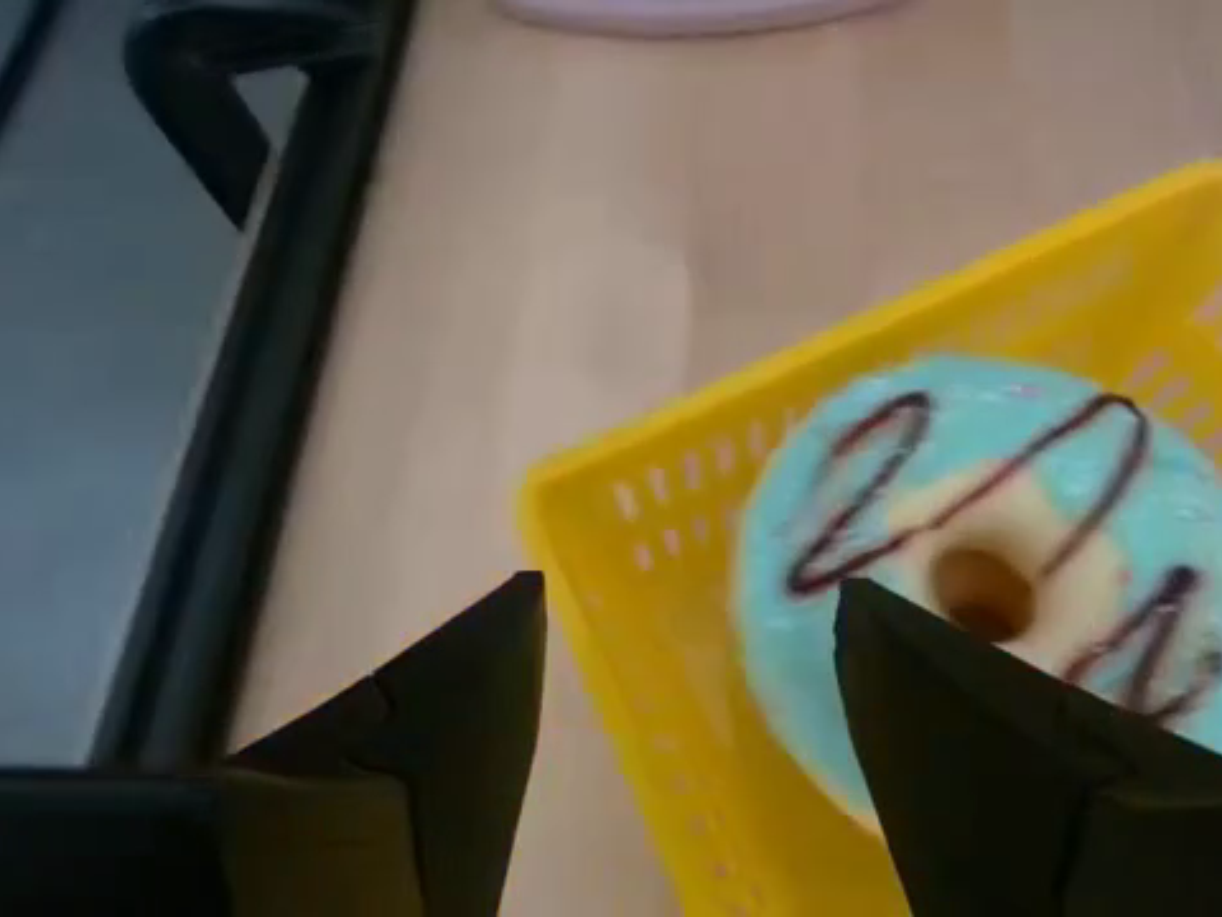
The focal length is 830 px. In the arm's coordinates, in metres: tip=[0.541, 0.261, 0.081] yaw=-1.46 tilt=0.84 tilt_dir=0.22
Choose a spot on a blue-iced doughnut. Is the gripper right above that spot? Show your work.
Blue-iced doughnut: at (978, 457)
Going straight down, the gripper lands at: (705, 716)
Error right in the image ≈ 0.047 m
Error up in the image ≈ 0.029 m
Image right, in the arm's axes = (cos(yaw), sin(yaw)) = (cos(-1.46), sin(-1.46)) = (0.111, -0.994)
Image up, in the arm's axes = (-sin(yaw), cos(yaw)) = (0.994, 0.111)
Move = error right · image right + error up · image up = 0.047 · (0.111, -0.994) + 0.029 · (0.994, 0.111) = (0.034, -0.043) m
Goal = tip + move = (0.541, 0.261) + (0.034, -0.043) = (0.575, 0.218) m
Distance to move = √(0.034² + (-0.043)²) = 0.055 m
Lined up (within 0.02 m)? 0.055 ≥ 0.02, so no
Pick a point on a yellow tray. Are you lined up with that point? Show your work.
Yellow tray: at (1190, 296)
Going straight down, the gripper lands at: (705, 716)
Error right in the image ≈ 0.105 m
Error up in the image ≈ 0.075 m
Image right, in the arm's axes = (cos(yaw), sin(yaw)) = (cos(-1.46), sin(-1.46)) = (0.111, -0.994)
Image up, in the arm's axes = (-sin(yaw), cos(yaw)) = (0.994, 0.111)
Move = error right · image right + error up · image up = 0.105 · (0.111, -0.994) + 0.075 · (0.994, 0.111) = (0.086, -0.096) m
Goal = tip + move = (0.541, 0.261) + (0.086, -0.096) = (0.627, 0.165) m
Distance to move = √(0.086² + (-0.096)²) = 0.129 m
Lined up (within 0.02 m)? 0.129 ≥ 0.02, so no
